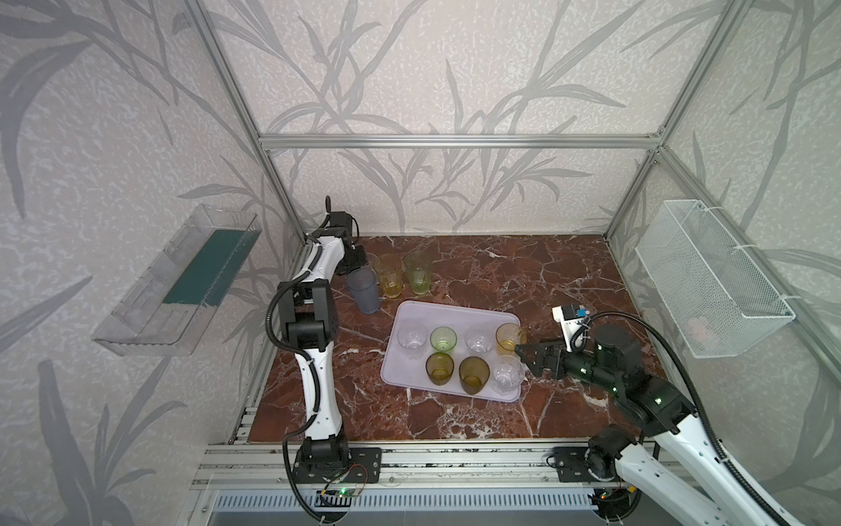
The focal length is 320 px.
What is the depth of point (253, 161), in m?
0.978
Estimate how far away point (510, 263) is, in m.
1.164
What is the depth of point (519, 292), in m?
1.075
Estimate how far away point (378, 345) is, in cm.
95.6
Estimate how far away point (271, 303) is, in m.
0.542
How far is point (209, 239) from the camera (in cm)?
78.0
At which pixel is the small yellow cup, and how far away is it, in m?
(506, 339), 0.929 m
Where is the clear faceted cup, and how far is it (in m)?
(412, 339), 0.952 m
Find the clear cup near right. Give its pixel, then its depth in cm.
(479, 341), 95.5 cm
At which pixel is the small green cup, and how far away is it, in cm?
(442, 338), 93.0 cm
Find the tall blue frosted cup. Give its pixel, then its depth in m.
(365, 288), 0.915 m
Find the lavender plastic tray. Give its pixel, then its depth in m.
(441, 346), 0.938 m
